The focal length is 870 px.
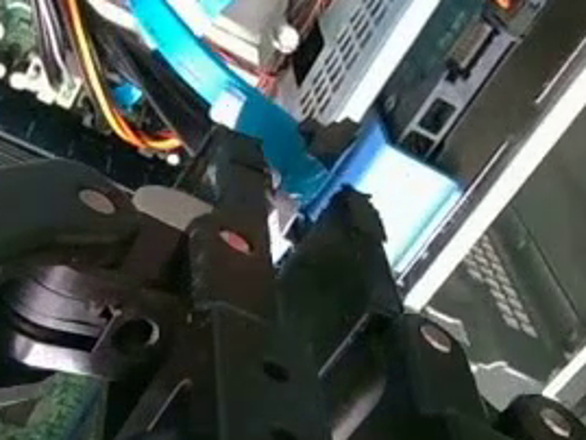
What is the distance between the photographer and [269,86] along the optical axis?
27.3cm

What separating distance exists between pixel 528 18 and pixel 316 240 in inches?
2.63

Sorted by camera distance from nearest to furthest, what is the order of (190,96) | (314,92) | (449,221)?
(449,221)
(314,92)
(190,96)

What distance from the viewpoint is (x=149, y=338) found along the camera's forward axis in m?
0.110

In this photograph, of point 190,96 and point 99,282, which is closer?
point 99,282

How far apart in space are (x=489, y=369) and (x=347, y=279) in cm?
10.2

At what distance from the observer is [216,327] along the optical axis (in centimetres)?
9.3

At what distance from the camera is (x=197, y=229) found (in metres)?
0.115

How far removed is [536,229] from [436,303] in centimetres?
8.0

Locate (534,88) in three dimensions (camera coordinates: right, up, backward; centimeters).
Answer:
(5.2, 2.9, -19.5)

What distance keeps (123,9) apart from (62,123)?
0.070m

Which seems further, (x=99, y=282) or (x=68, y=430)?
(x=68, y=430)

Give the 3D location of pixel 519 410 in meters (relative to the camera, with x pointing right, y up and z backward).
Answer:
(0.031, -0.026, -0.120)

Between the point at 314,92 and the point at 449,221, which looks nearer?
the point at 449,221

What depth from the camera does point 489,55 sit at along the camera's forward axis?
0.624ft

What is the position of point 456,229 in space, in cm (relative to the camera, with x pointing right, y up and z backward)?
(3.9, -0.3, -21.1)

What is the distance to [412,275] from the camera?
0.218m

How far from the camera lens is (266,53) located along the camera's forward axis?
328 mm

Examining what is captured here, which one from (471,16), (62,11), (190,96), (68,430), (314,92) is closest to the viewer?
(471,16)

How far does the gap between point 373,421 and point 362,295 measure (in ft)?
0.073

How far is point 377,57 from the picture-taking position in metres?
0.196

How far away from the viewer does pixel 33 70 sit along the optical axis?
301 mm

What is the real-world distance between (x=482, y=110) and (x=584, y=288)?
9.4cm
